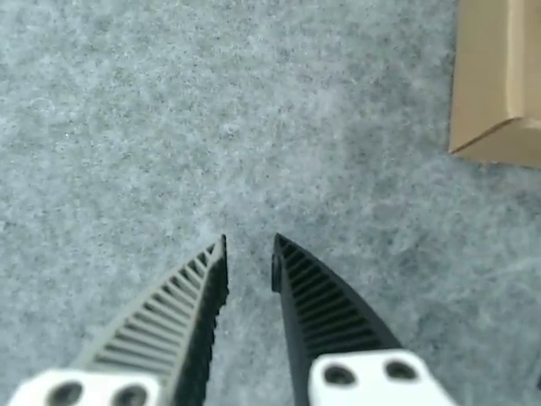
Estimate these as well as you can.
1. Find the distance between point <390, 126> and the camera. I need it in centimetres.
roughly 16.5 centimetres
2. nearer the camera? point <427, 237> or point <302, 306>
point <302, 306>
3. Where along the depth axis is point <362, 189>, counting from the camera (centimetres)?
roughly 16.1 centimetres
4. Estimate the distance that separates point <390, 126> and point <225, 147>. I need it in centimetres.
roughly 7.2 centimetres
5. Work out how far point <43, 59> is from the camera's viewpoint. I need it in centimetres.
roughly 16.3 centimetres
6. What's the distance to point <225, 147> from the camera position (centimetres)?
roughly 16.1 centimetres
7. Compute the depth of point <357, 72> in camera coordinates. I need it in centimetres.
roughly 16.8 centimetres
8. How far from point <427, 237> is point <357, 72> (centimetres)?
roughly 7.6 centimetres
